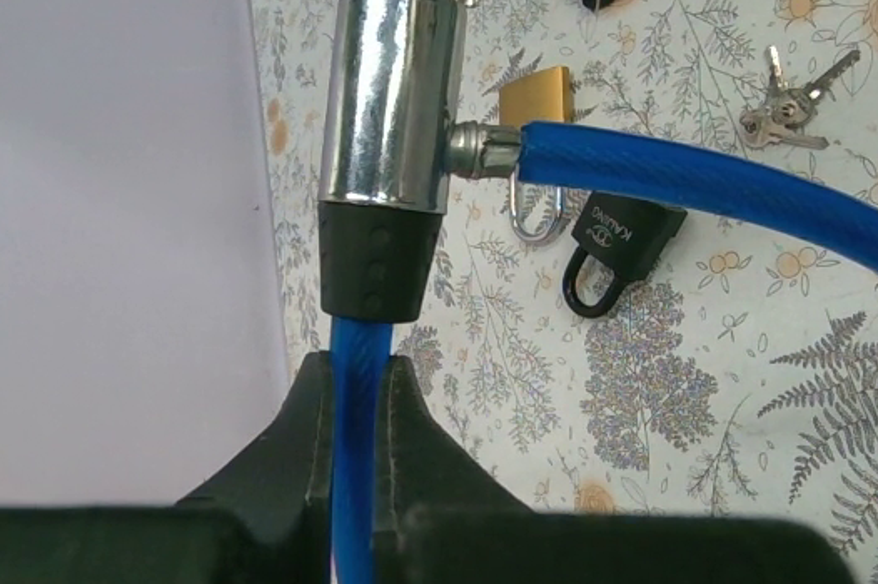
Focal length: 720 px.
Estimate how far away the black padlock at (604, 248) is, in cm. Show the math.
True size ≈ 5.2 cm
Edge pixels: (571, 232), (648, 271)
Apparent size = sqrt((648 - 571)^2 + (271 - 232)^2) = 86 px
Distance from the camera = focal length * true size / apparent size = 720 * 5.2 / 86 = 43.5 cm
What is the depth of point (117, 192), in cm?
74.1
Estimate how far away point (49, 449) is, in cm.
62.4
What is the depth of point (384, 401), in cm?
11.6
